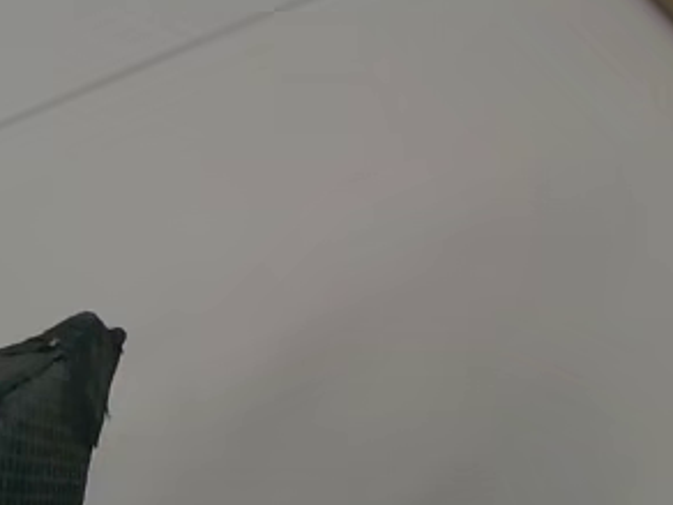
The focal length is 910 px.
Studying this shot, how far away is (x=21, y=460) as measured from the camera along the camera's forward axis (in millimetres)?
77

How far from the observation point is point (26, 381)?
80 mm

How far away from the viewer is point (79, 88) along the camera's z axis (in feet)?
0.819

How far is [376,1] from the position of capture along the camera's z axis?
0.961 feet

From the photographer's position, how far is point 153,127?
0.242 m
